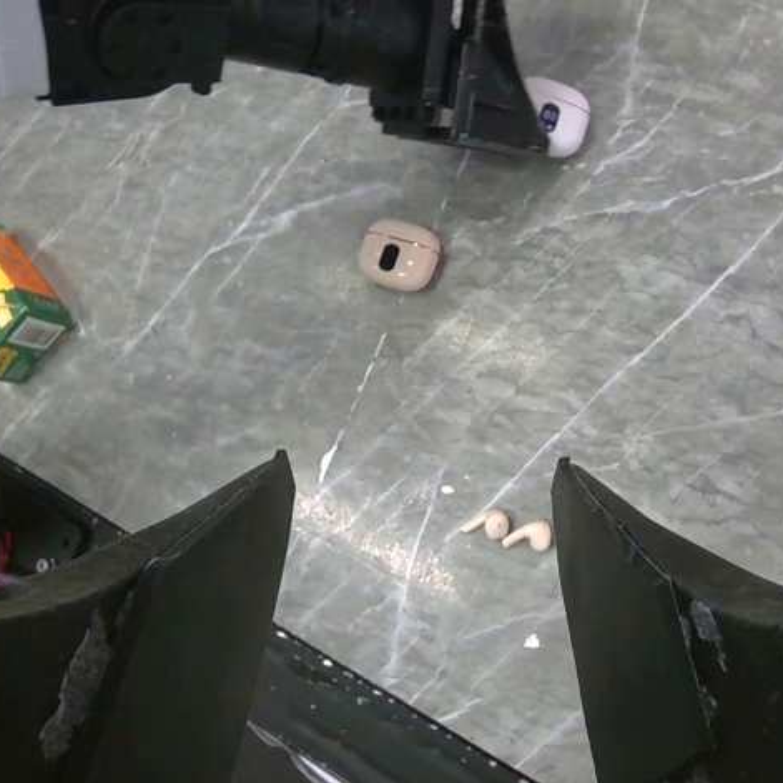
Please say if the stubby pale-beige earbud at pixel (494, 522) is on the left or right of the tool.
right

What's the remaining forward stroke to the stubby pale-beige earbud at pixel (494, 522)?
~11.8 centimeters

